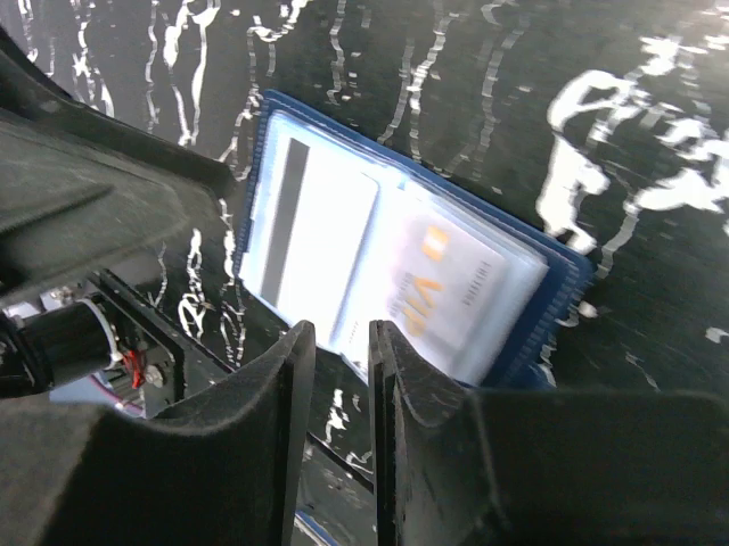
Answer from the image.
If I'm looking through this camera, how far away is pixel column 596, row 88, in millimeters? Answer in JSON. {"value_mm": 131}
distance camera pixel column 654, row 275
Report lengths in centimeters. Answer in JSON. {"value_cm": 13.5}
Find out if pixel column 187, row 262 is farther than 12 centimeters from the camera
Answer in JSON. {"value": true}
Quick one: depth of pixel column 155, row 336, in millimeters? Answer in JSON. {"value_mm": 346}
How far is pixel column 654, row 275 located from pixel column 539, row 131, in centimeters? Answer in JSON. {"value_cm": 5.7}
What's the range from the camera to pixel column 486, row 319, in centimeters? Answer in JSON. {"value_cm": 15.4}
